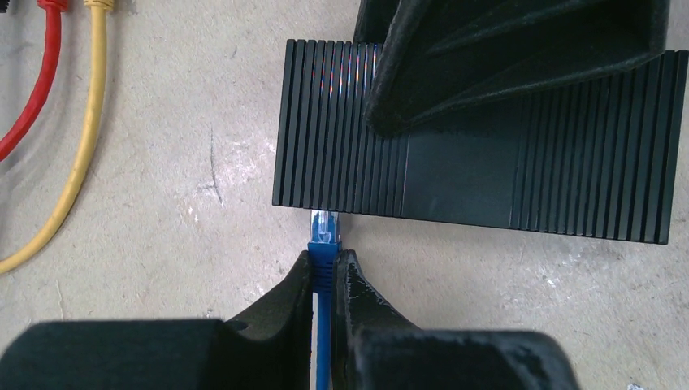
In the actual world, the spot at pixel 210,284 is how far from the spot at pixel 295,333?
12.1cm.
If you measured straight from the spot at pixel 546,121 to the spot at pixel 671,288 with a ruler, what would you get?
8.8cm.
What depth would a depth sensor at the camera report for the spot at pixel 546,121?
12.4cm.
What's the depth to the spot at pixel 470,152?
12.7cm.
Can you see whether the spot at pixel 295,333 or the spot at pixel 671,288 is farther from the camera?
The spot at pixel 671,288.
